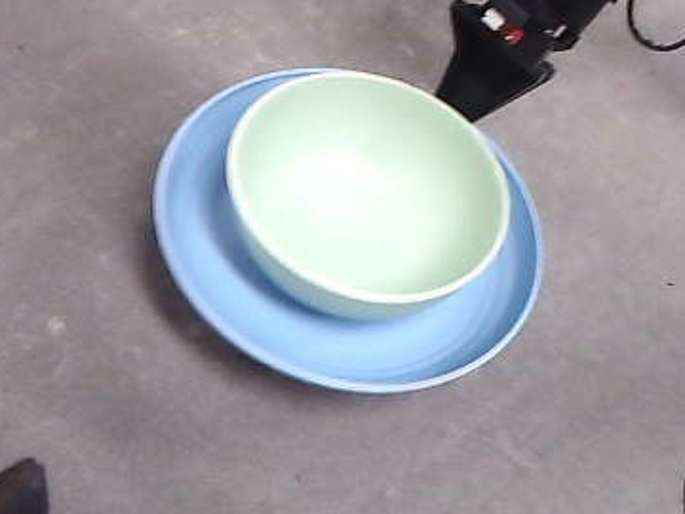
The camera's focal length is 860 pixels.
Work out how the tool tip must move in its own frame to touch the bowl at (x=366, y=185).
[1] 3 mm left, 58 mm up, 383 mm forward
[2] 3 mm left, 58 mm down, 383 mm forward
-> 2
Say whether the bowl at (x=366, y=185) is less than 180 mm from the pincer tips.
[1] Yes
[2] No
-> 2
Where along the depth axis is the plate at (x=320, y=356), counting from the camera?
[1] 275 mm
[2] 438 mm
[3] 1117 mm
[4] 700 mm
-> 2
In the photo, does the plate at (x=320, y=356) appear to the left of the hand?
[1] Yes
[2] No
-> 1
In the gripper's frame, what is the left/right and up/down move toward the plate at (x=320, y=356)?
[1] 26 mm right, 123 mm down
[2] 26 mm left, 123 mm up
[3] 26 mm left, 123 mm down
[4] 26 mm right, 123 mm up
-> 3
